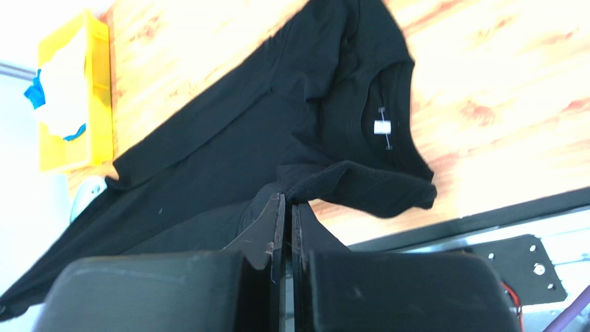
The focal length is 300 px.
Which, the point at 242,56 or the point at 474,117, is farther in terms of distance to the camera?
the point at 242,56

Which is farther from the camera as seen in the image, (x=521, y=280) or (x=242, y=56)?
(x=242, y=56)

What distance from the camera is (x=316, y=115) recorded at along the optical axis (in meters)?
0.445

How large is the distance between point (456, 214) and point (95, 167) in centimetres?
79.7

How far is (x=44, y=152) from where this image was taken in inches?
30.38

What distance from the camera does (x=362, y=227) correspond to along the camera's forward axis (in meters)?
0.417

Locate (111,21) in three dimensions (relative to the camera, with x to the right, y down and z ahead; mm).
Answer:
(-453, -361, 743)

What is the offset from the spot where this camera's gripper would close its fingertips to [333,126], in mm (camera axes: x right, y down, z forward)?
(62, -73, 284)

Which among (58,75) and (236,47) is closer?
(236,47)

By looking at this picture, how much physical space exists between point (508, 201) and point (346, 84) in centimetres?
24.8

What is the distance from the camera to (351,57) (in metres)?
0.421

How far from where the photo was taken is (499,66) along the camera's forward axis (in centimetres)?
34.7

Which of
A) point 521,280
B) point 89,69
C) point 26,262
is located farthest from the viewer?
point 26,262

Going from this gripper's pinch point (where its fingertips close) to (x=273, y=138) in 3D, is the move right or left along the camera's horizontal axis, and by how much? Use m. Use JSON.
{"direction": "left", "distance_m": 0.028}

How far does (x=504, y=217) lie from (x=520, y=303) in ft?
0.301

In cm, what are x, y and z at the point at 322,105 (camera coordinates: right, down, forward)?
(4.7, -8.9, 44.6)

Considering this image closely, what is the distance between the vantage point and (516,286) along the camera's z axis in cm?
32.3

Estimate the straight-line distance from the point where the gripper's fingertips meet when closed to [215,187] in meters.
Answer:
0.380

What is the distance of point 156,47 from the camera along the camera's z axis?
0.651 m

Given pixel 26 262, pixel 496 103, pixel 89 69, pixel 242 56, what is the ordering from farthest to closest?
1. pixel 26 262
2. pixel 89 69
3. pixel 242 56
4. pixel 496 103

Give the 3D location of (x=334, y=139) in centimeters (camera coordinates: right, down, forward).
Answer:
(6.2, -3.7, 42.9)

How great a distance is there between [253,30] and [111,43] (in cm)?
44.4

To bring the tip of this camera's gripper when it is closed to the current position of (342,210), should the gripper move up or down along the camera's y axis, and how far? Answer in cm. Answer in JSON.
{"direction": "down", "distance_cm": 5.0}

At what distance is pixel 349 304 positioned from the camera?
0.031 m

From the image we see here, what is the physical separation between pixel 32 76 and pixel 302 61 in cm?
91.4

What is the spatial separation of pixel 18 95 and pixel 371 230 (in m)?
1.037

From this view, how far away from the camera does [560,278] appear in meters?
0.312
